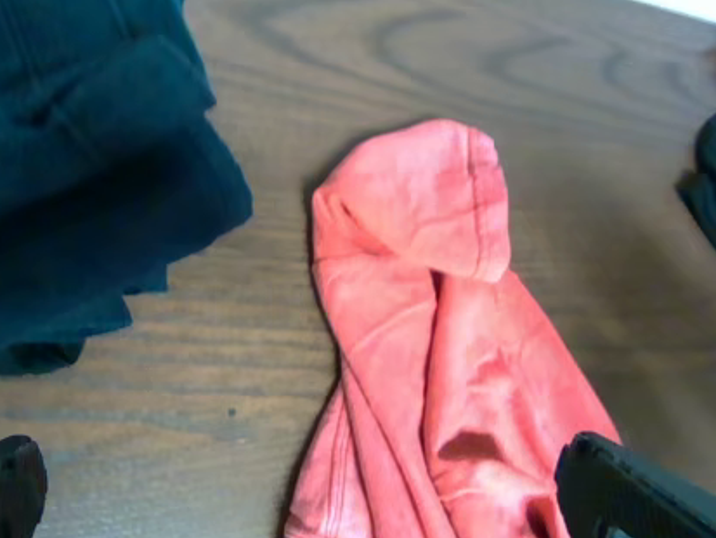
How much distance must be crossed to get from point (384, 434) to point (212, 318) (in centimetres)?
10.7

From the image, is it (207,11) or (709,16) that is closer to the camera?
(207,11)

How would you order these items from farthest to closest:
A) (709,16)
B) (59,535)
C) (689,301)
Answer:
(709,16) > (689,301) > (59,535)

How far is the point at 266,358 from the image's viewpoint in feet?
0.976

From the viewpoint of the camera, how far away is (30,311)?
16.8cm

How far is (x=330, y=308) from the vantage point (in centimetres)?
30.7

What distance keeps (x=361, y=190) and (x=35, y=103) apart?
19.1 centimetres

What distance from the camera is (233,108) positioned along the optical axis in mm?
325

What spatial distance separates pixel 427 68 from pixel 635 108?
225mm

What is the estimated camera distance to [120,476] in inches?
9.82

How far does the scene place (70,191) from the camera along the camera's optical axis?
0.166 metres

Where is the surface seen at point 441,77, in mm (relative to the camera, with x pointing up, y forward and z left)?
(139, 415, -59)

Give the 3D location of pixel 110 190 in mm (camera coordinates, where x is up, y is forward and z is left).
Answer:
(25, 173, 80)

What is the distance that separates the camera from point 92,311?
0.654ft

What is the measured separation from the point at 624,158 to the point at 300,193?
30.9cm

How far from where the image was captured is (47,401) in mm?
241

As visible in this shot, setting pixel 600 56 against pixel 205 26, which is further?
pixel 600 56

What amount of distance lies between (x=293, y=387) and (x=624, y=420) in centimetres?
25.4

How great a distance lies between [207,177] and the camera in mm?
186

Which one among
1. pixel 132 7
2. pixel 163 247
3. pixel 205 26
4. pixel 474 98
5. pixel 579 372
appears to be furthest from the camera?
pixel 474 98

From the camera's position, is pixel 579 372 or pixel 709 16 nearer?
pixel 579 372

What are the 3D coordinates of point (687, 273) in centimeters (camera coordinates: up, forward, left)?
(-0.4, 49.7, -27.4)

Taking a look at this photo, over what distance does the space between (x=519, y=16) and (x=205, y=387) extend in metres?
0.394
